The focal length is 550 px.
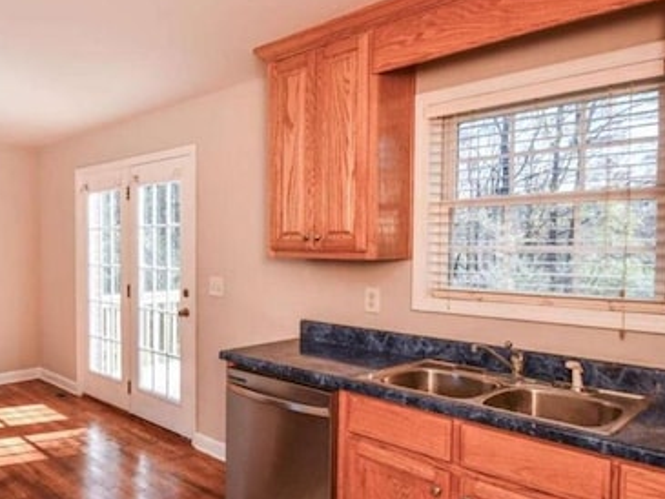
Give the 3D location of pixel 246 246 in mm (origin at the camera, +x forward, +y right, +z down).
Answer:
(3449, -549, -16)

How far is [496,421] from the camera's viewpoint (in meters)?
1.86

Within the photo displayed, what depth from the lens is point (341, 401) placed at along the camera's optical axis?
7.36 feet

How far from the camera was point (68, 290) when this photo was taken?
4974 mm

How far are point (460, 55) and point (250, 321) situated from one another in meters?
1.91

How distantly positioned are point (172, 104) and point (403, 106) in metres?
1.93

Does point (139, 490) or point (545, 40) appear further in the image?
point (139, 490)

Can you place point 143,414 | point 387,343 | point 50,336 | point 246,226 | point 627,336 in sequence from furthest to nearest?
point 50,336 → point 143,414 → point 246,226 → point 387,343 → point 627,336

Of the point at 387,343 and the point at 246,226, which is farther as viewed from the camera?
the point at 246,226

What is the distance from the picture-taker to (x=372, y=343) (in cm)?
279

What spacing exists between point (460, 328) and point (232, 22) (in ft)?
5.67

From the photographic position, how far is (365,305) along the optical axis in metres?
2.86

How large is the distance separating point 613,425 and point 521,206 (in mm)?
971

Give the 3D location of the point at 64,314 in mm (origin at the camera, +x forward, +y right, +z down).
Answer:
(5027, -2590, 629)

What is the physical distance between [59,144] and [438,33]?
414 centimetres

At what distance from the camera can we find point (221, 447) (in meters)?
3.60

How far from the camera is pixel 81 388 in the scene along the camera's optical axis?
15.9 feet

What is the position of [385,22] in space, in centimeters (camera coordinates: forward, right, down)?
(247, 22, -99)

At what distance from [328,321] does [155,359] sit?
5.90ft

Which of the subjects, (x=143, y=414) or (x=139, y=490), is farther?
(x=143, y=414)

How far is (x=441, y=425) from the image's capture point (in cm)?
198

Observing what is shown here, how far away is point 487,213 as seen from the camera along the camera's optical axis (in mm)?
2545

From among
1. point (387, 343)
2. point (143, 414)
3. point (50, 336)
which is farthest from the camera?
point (50, 336)
